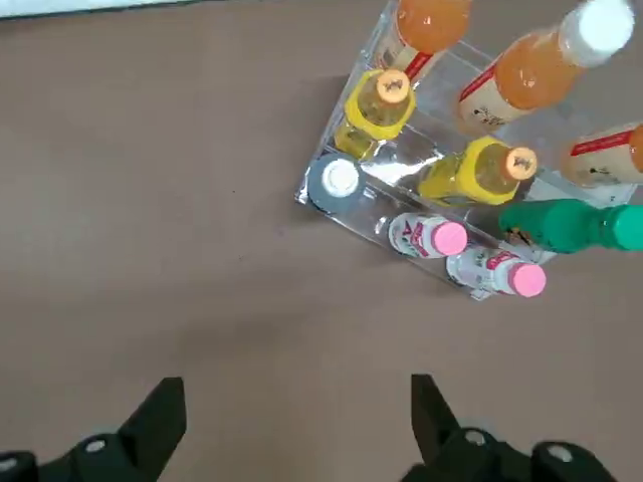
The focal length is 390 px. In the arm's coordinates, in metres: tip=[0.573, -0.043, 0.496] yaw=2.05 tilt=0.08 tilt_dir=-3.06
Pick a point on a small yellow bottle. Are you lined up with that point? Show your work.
Small yellow bottle: pixel (485, 175)
Where the gripper would land: (309, 264)
Gap right in the image ≈ 0.170 m
Gap up in the image ≈ 0.109 m
Image right, in the arm's axes = (cos(yaw), sin(yaw)) = (cos(2.05), sin(2.05)) = (-0.461, 0.887)
Image up, in the arm's axes = (-sin(yaw), cos(yaw)) = (-0.887, -0.461)
Move = gap right * image right + gap up * image up = 0.170 * (-0.461, 0.887) + 0.109 * (-0.887, -0.461) = (-0.175, 0.101) m
Target = tip + move = (0.573, -0.043) + (-0.175, 0.101) = (0.398, 0.058) m
Length of the move = sqrt((-0.175)^2 + 0.101^2) = 0.202 m
Lined up (within 0.02 m)? 0.202 >= 0.02, so no
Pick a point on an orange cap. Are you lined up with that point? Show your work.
Orange cap: pixel (394, 85)
Where the gripper would land: (309, 264)
Gap right in the image ≈ 0.075 m
Gap up in the image ≈ 0.179 m
Image right, in the arm's axes = (cos(yaw), sin(yaw)) = (cos(2.05), sin(2.05)) = (-0.461, 0.887)
Image up, in the arm's axes = (-sin(yaw), cos(yaw)) = (-0.887, -0.461)
Move = gap right * image right + gap up * image up = 0.075 * (-0.461, 0.887) + 0.179 * (-0.887, -0.461) = (-0.193, -0.016) m
Target = tip + move = (0.573, -0.043) + (-0.193, -0.016) = (0.380, -0.059) m
Length of the move = sqrt((-0.193)^2 + (-0.016)^2) = 0.194 m
Lined up (within 0.02 m)? 0.194 >= 0.02, so no
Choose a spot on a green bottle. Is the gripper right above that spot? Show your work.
Green bottle: pixel (557, 225)
Where the gripper would land: (309, 264)
Gap right in the image ≈ 0.277 m
Gap up in the image ≈ 0.061 m
Image right, in the arm's axes = (cos(yaw), sin(yaw)) = (cos(2.05), sin(2.05)) = (-0.461, 0.887)
Image up, in the arm's axes = (-sin(yaw), cos(yaw)) = (-0.887, -0.461)
Move = gap right * image right + gap up * image up = 0.277 * (-0.461, 0.887) + 0.061 * (-0.887, -0.461) = (-0.182, 0.218) m
Target = tip + move = (0.573, -0.043) + (-0.182, 0.218) = (0.391, 0.175) m
Length of the move = sqrt((-0.182)^2 + 0.218^2) = 0.284 m
Lined up (within 0.02 m)? 0.284 >= 0.02, so no
